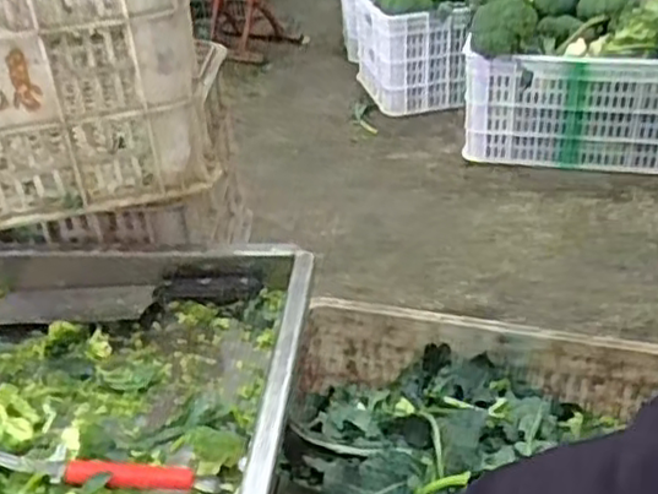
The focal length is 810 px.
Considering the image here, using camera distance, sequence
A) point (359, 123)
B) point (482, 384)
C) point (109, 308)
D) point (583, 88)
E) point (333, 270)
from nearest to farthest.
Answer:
point (109, 308)
point (482, 384)
point (333, 270)
point (583, 88)
point (359, 123)

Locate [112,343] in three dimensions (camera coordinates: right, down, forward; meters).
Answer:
(-0.215, 0.097, 0.810)

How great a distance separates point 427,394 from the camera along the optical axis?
1010mm

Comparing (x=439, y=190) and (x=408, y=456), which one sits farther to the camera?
(x=439, y=190)

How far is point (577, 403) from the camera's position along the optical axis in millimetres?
995

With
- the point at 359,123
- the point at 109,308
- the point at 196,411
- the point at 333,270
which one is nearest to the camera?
the point at 196,411

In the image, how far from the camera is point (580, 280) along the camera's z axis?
5.055ft

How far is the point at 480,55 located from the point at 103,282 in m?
1.235

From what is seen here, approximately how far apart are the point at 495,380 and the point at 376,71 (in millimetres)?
1476

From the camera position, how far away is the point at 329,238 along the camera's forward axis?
67.64 inches

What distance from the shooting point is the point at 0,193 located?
2.359 ft

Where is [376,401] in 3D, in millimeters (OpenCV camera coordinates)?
(61, 198, 1024)

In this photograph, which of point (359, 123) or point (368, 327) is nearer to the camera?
point (368, 327)

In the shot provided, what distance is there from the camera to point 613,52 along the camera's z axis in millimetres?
1834

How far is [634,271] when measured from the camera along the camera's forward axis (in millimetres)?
1559

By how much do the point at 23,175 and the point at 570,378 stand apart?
0.661 meters

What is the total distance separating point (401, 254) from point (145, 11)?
3.518ft

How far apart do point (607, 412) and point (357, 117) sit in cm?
144.1

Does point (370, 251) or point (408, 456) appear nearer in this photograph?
point (408, 456)

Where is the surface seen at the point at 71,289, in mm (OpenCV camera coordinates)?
(-273, 47, 873)

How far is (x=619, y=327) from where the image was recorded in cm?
143.3

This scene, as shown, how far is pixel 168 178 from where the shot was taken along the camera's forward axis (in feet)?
2.437

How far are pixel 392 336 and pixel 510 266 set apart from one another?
61.2cm
